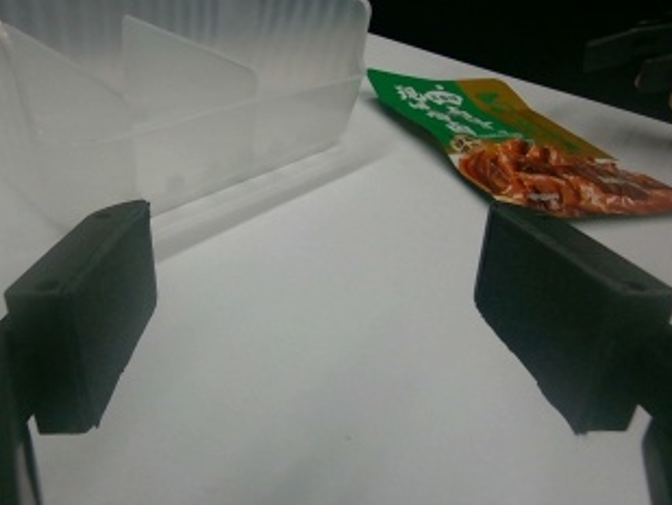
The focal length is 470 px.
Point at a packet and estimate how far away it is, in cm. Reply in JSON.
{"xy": [538, 168], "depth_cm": 32.5}
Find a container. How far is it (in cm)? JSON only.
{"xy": [142, 90], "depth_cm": 31.7}
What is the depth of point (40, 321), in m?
0.071
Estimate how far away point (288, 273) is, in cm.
22.0
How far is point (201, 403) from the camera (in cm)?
15.7
